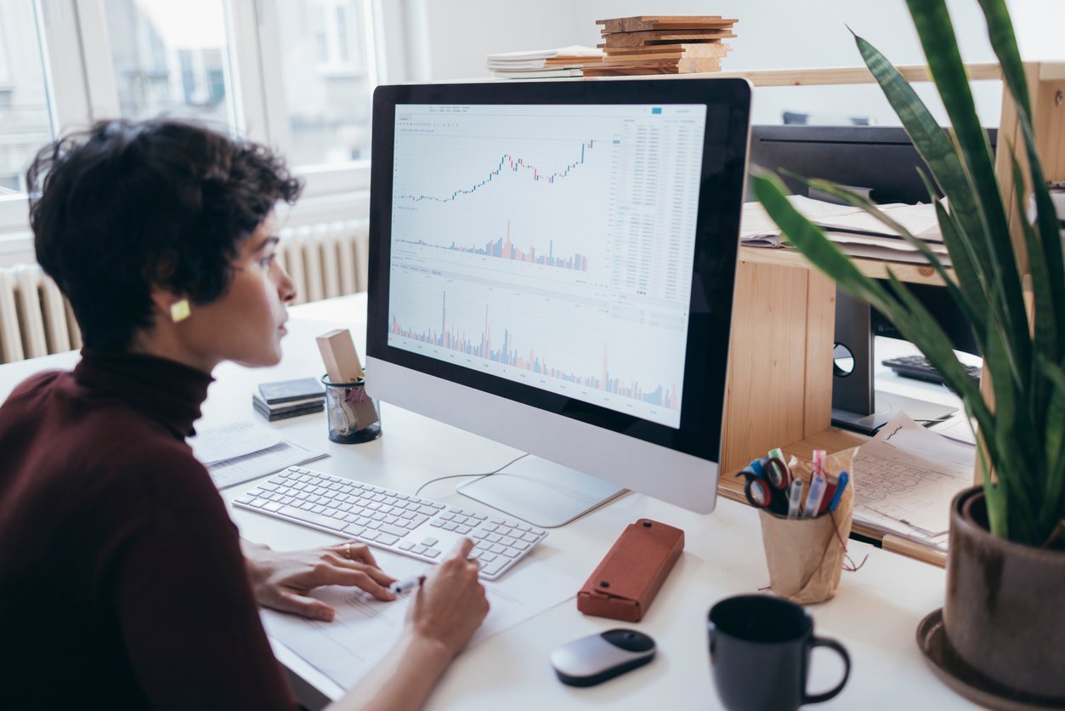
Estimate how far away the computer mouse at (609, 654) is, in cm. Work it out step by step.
Edges: (555, 673), (654, 640)
True size parallel to the image plane ≈ 8.7 cm
Size in pixels = √((654 − 555)² + (673 − 640)²) = 104 px
Focal length ≈ 940 px
Depth = focal length × true size ÷ size in pixels = 940 × 8.7 ÷ 104 = 78.6 cm
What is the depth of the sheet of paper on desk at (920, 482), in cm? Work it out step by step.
Edges: (913, 419), (868, 532)
True size parallel to the image plane ≈ 14.5 cm
Size in pixels = √((913 − 868)² + (532 − 419)²) = 122 px
Depth = focal length × true size ÷ size in pixels = 940 × 14.5 ÷ 122 = 111.7 cm
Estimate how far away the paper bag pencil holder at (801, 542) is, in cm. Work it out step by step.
Edges: (828, 454), (822, 603)
True size parallel to the image plane ≈ 13.7 cm
Size in pixels = √((828 − 822)² + (603 − 454)²) = 149 px
Depth = focal length × true size ÷ size in pixels = 940 × 13.7 ÷ 149 = 86.4 cm
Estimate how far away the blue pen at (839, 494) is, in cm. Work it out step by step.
Edges: (846, 471), (833, 511)
True size parallel to the image plane ≈ 3.8 cm
Size in pixels = √((846 − 833)² + (511 − 471)²) = 42 px
Depth = focal length × true size ÷ size in pixels = 940 × 3.8 ÷ 42 = 85.0 cm
